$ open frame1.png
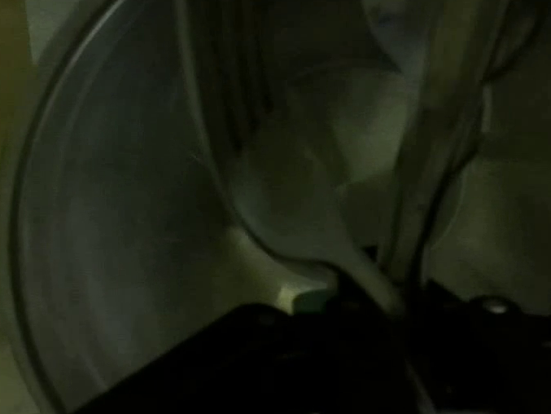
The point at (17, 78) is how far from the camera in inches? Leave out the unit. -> 11.8
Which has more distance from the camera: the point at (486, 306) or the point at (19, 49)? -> point at (19, 49)
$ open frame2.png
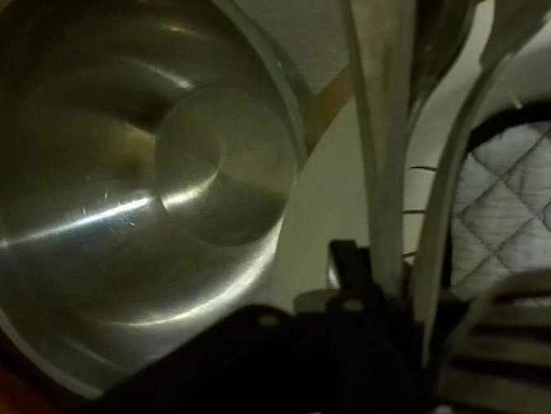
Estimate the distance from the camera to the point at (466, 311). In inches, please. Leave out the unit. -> 5.0
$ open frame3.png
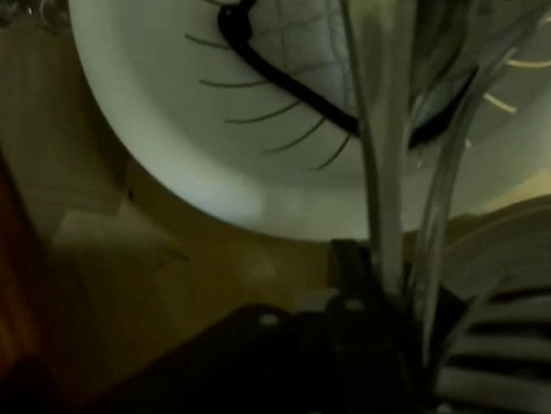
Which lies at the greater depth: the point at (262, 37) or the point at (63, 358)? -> point at (262, 37)
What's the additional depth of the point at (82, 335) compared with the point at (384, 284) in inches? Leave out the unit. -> 13.0
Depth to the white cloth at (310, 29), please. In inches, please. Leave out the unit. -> 14.5
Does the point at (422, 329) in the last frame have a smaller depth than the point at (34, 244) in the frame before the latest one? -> Yes
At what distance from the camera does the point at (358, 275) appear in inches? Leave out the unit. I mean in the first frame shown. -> 5.6
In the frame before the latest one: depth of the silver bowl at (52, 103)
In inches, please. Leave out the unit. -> 16.2
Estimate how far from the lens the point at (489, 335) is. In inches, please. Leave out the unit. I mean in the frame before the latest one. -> 4.7
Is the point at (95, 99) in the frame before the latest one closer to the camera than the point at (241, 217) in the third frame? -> No
